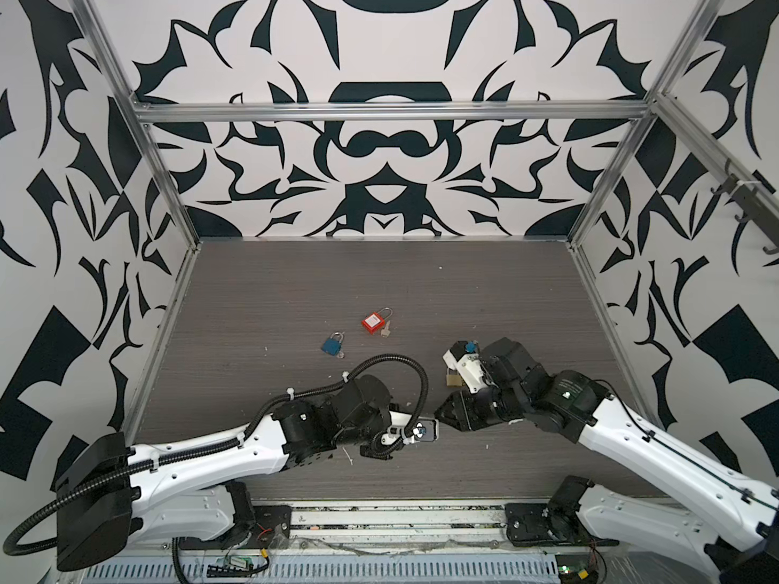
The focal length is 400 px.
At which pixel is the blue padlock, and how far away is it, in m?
(332, 345), 0.998 m
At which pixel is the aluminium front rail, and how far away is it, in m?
(314, 526), 0.763 m
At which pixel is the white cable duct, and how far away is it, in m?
(535, 567), 0.721 m
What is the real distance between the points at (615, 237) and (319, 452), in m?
0.991
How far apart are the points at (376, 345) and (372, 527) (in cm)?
39.5
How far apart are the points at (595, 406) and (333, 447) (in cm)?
35.2
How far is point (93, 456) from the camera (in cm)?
43.3
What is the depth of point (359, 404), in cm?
56.3
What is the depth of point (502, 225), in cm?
127.2
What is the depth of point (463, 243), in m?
1.279
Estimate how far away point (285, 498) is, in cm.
79.0
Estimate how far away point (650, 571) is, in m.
0.715
